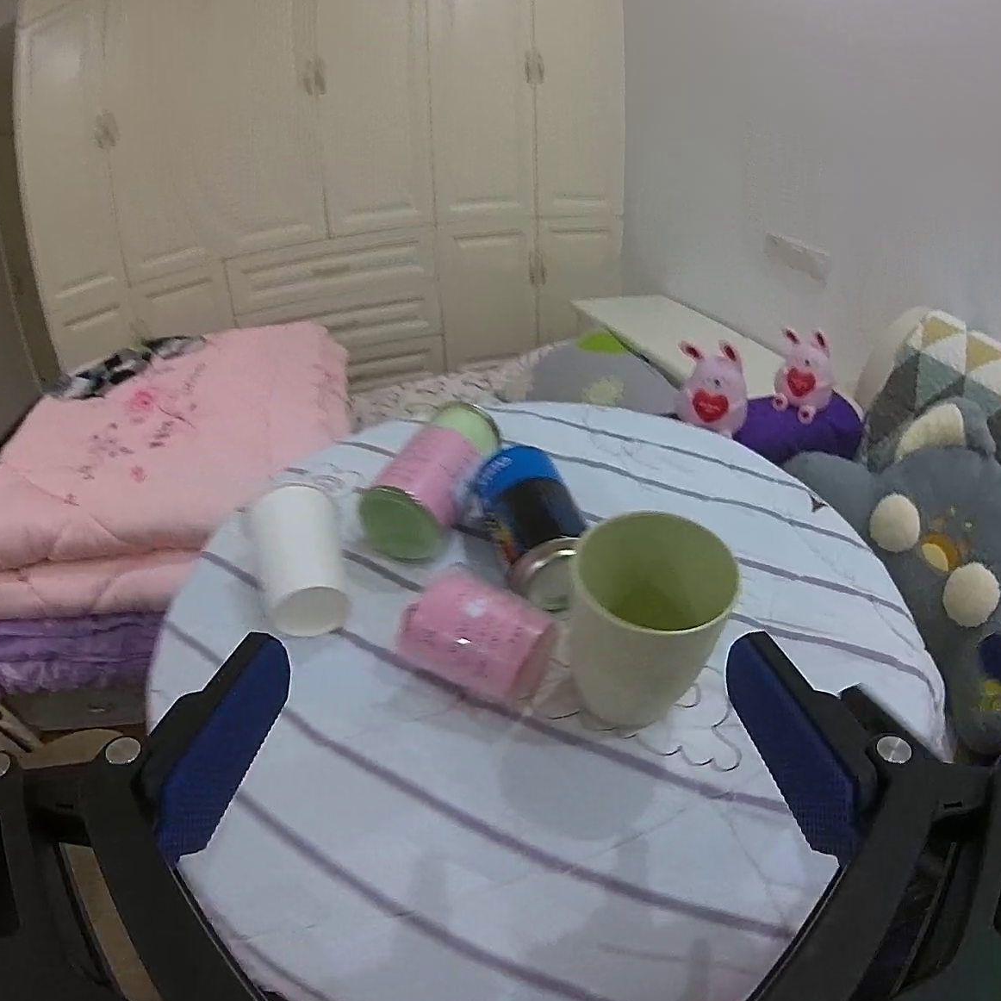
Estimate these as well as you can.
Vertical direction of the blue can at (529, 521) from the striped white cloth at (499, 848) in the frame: up
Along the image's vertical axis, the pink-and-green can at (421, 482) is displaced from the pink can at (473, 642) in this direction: up.
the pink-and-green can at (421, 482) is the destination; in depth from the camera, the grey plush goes closer
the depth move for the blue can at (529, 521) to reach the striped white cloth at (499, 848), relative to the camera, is closer
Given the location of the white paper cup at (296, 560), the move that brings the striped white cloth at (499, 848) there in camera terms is 0.12 meters to the left, 0.13 meters up and 0.10 meters forward.
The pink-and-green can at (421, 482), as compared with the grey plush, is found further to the left in the image.
